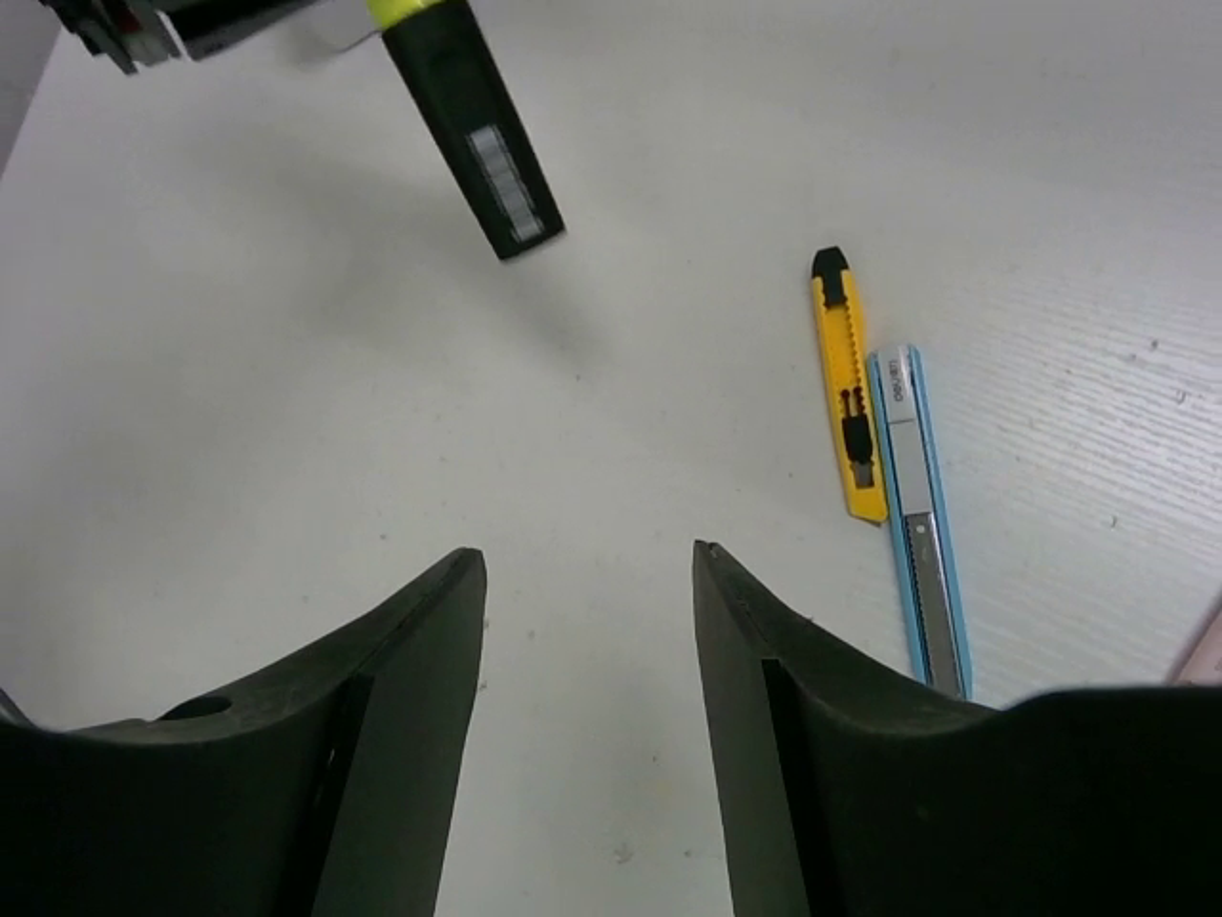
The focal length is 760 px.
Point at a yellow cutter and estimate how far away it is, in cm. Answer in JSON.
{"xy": [837, 304], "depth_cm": 28.0}
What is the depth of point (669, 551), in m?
0.300
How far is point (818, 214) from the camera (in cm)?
29.3
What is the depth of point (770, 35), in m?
0.312
